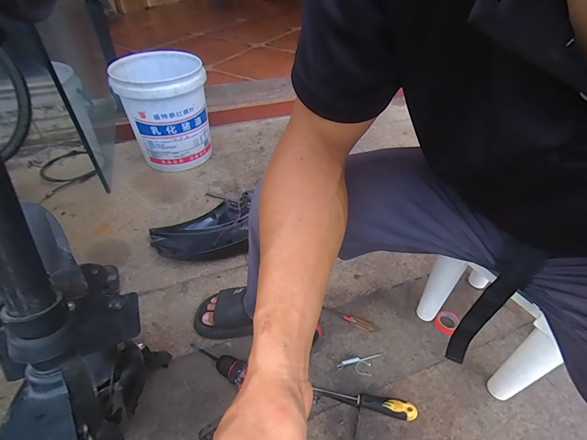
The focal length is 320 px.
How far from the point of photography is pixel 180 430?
597mm

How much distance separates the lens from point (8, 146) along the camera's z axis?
3.509 ft

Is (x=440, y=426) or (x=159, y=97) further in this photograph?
(x=159, y=97)

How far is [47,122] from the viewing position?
1.152 m

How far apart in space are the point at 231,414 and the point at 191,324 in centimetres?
56.6

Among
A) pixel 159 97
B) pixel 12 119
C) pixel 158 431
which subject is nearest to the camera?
pixel 158 431

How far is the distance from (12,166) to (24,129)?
0.142 m

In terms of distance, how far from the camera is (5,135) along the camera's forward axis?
1132 mm

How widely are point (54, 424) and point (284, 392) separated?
16.3cm

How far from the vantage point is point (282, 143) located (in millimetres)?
327

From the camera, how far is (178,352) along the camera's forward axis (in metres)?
0.702

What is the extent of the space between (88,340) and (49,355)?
134 millimetres

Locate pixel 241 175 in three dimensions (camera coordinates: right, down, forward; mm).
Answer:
(-189, -159, 1167)

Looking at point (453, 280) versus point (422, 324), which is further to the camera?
point (422, 324)

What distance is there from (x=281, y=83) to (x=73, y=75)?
840 mm

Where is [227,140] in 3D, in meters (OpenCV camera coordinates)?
(-0.274, -0.333, 1.347)

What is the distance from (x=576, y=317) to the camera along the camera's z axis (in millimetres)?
346

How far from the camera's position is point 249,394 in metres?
0.226

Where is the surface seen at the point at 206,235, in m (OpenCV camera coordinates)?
(-0.251, 0.046, 0.940)

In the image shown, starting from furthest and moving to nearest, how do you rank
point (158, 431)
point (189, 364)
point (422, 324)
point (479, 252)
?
point (422, 324)
point (189, 364)
point (158, 431)
point (479, 252)

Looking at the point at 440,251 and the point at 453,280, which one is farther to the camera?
the point at 453,280

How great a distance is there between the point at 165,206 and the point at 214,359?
1.754 ft

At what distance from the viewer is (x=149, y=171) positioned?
1.153 m
